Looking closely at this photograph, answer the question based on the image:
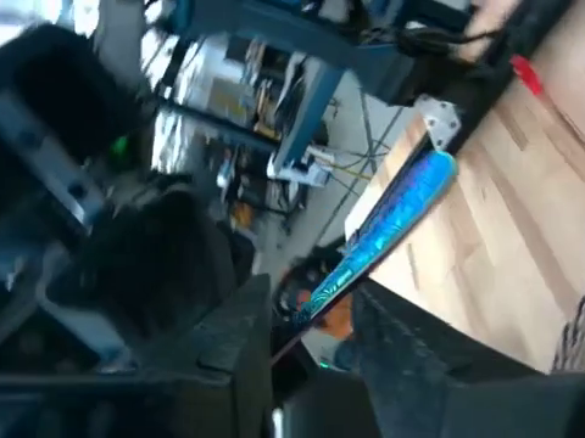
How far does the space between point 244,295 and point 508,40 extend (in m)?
0.533

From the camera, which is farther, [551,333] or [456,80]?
[456,80]

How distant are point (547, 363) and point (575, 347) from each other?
3.2 cm

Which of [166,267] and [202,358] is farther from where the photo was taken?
[166,267]

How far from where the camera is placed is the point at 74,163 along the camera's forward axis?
0.401 ft

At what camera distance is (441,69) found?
490 mm

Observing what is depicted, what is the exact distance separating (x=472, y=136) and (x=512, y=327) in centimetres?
26.9

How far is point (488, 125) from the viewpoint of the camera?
0.517 metres

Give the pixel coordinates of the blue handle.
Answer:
[394,219]

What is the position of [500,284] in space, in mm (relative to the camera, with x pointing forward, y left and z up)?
(424, -220, -69)

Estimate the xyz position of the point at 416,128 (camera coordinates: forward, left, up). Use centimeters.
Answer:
(71.2, -21.9, 16.1)

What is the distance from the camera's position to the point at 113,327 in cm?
11.1

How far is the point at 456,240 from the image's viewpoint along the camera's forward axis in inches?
20.42

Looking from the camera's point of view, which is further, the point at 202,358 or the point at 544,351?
the point at 544,351

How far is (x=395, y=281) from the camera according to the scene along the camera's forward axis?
25.68 inches

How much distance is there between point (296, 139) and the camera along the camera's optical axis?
1.114m

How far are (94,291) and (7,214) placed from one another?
0.121 ft

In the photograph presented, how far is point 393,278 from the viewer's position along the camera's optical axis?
66.5cm
